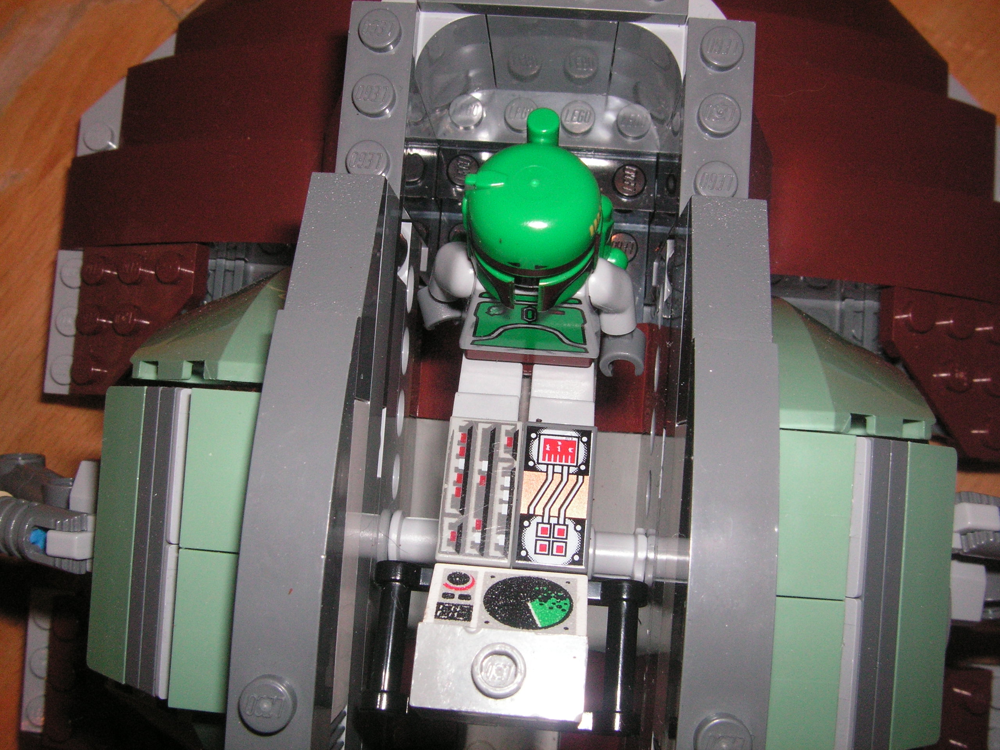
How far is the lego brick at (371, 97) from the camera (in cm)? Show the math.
Edges: (384, 2), (368, 174)
True span ~ 2.0 cm
Apparent span = sqrt((384 - 368)**2 + (174 - 2)**2) = 173 px
Focal length ~ 1100 px
Depth = focal length * true span / apparent span = 1100 * 2.0 / 173 = 12.7 cm
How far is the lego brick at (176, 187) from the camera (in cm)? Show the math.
Edges: (66, 195), (306, 190)
True span ~ 3.7 cm
Apparent span = sqrt((306 - 66)**2 + (195 - 190)**2) = 240 px
Depth = focal length * true span / apparent span = 1100 * 3.7 / 240 = 17.0 cm
